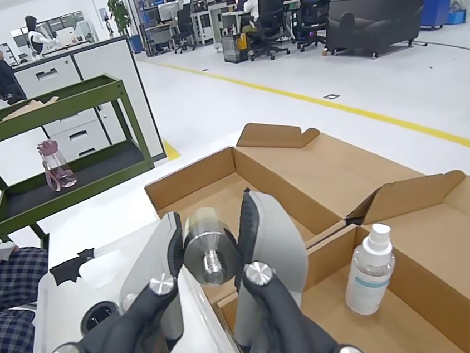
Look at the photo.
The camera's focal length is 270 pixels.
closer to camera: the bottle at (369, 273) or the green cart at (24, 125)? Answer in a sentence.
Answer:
Between the bottle at (369, 273) and the green cart at (24, 125), the one more in the foreground is the bottle.
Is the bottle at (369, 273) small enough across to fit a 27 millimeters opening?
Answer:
No
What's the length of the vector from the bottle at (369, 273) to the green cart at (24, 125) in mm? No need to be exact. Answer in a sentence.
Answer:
The distance of the bottle at (369, 273) from the green cart at (24, 125) is about 1021 millimeters.
